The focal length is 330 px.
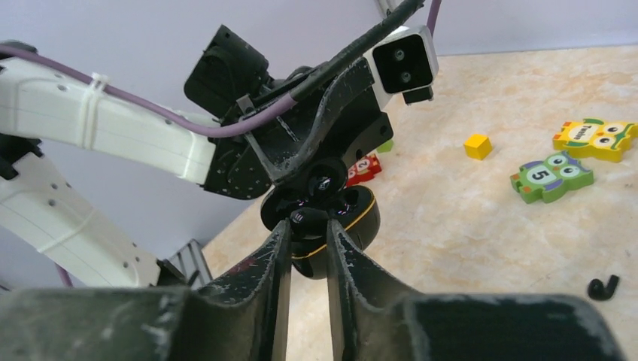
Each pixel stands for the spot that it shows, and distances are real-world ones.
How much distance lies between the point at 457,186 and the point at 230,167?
0.314 meters

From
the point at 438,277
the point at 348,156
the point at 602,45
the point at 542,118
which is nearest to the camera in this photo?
the point at 348,156

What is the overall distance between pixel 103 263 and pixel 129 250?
0.035m

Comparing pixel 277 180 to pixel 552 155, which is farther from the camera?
pixel 552 155

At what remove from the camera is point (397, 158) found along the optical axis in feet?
1.893

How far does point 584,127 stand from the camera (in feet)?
1.279

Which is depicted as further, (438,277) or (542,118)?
(542,118)

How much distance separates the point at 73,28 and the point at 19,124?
39.7cm

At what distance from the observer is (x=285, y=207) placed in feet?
0.548

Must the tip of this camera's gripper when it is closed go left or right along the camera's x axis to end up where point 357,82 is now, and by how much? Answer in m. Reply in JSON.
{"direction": "right", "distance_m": 0.031}

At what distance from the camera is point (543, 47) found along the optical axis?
0.598 metres

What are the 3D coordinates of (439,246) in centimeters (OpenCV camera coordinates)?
(14.8, 7.9, 40.2)

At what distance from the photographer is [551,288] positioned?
0.304 m

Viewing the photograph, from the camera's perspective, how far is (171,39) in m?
0.623

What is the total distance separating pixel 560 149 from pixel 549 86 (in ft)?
0.510

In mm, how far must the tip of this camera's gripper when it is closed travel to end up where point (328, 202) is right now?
24

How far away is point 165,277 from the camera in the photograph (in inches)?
16.83

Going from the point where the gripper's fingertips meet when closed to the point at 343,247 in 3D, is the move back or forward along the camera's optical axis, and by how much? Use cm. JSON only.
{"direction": "back", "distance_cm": 4.0}

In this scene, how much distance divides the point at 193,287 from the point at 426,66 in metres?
0.567

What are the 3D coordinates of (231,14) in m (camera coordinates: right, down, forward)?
(-0.180, -0.344, 0.661)

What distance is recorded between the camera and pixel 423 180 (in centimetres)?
50.2

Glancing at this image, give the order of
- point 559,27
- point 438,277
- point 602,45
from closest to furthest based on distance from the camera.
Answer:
point 438,277, point 602,45, point 559,27

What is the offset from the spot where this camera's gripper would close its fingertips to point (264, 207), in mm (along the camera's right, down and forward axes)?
(-23, -8, 15)

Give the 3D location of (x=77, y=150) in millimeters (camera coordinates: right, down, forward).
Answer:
(-449, -61, 597)

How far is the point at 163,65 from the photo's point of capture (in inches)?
24.73

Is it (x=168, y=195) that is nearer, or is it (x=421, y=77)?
(x=421, y=77)
